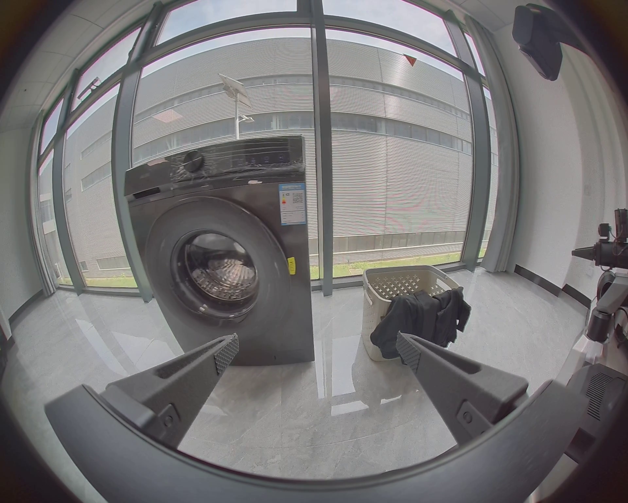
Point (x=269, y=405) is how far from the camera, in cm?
Approx. 47.6 centimeters.
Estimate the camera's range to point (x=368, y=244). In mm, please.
Approx. 1238 millimeters.
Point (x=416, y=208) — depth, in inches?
Approx. 46.7 inches.
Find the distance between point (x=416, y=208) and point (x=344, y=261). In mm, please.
Approx. 714 millimeters.
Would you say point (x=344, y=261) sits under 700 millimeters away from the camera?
No.
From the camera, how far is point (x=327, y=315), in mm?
Approx. 966 millimeters.
